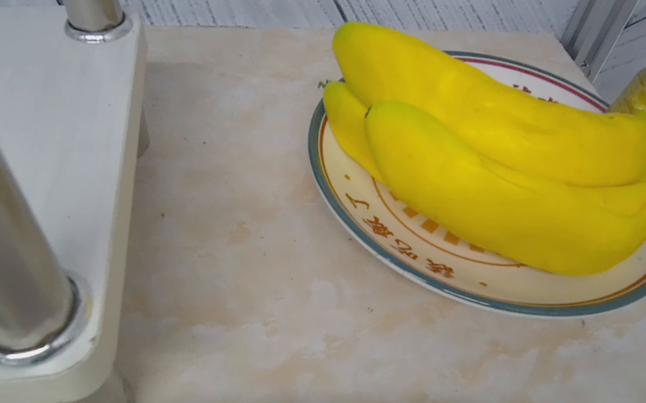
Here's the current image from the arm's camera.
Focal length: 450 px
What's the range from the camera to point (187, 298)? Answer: 19.4cm
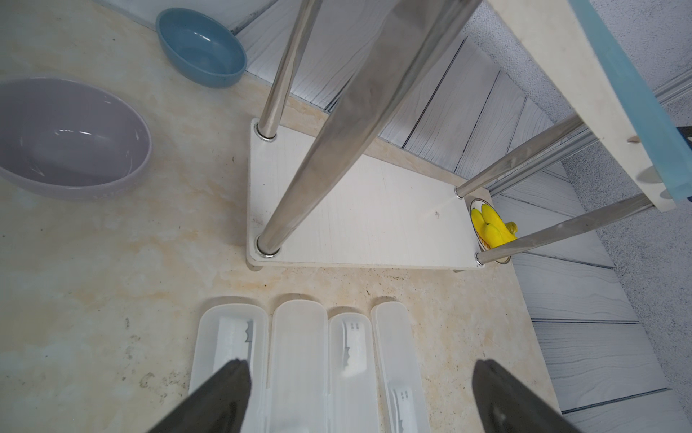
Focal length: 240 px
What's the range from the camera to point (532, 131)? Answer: 70.8cm
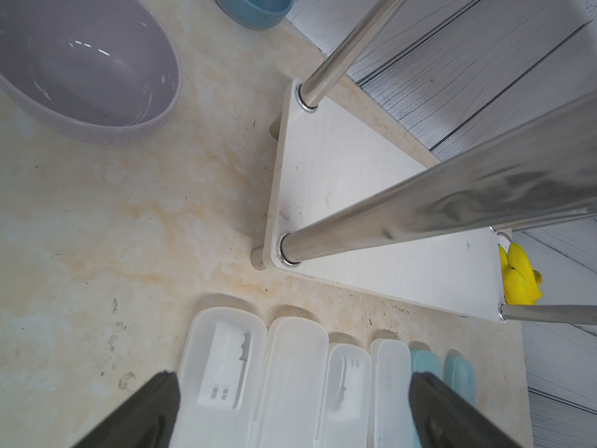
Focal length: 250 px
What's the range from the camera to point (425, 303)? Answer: 33.1cm
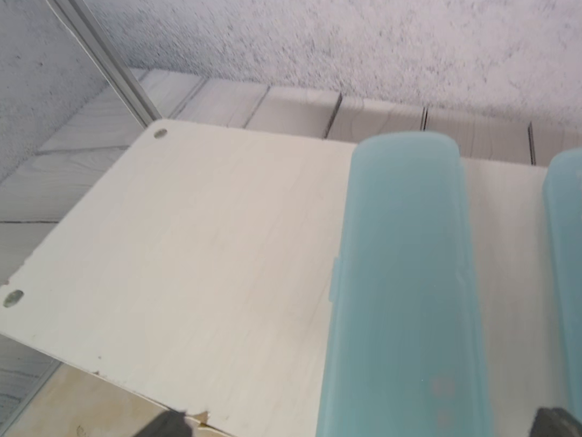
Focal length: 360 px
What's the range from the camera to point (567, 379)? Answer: 14.0cm
